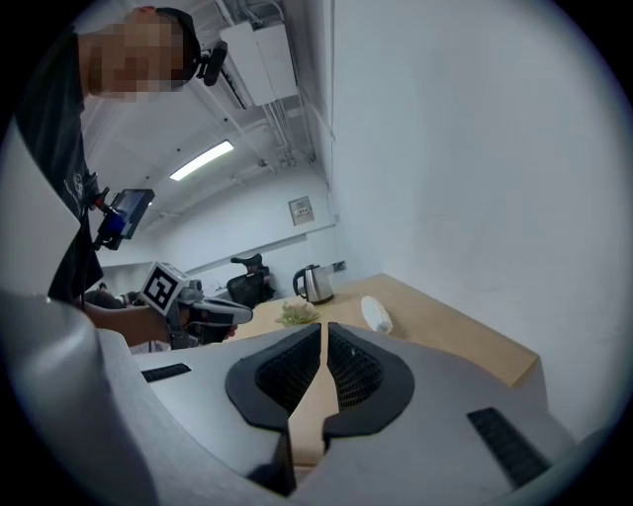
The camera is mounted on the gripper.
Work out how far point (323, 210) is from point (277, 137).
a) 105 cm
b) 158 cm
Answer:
b
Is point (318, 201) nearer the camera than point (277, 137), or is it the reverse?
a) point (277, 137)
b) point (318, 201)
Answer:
a
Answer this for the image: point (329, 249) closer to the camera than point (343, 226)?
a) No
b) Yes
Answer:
a
